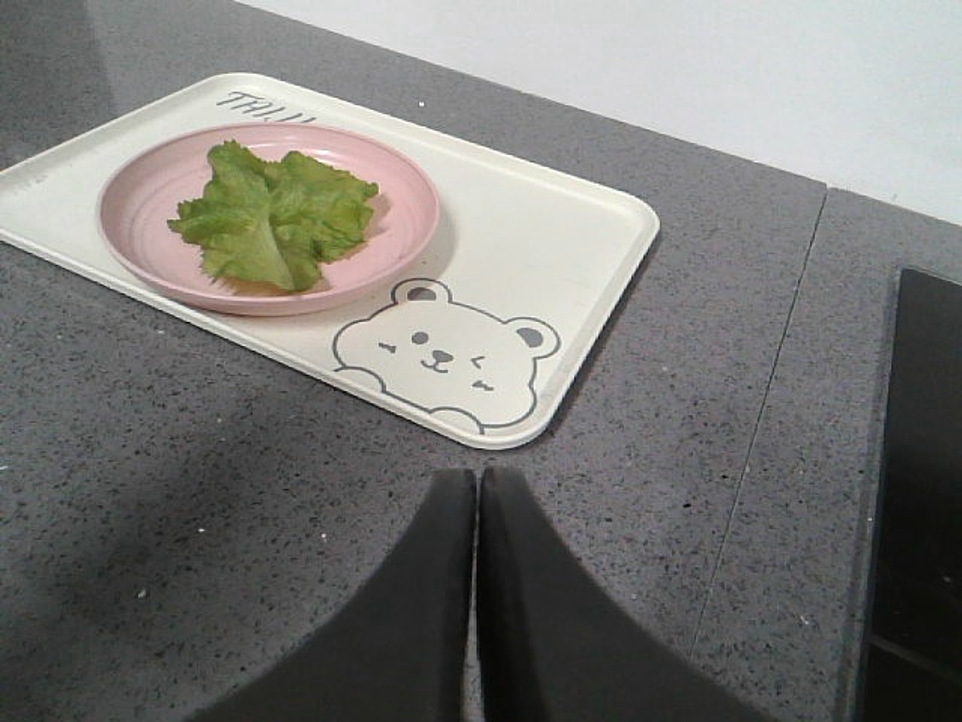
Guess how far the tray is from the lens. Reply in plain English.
The range from the camera to the tray is 16.5 inches.
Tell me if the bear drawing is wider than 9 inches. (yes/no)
no
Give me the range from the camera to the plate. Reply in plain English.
From the lens, the plate is about 18.4 inches away.
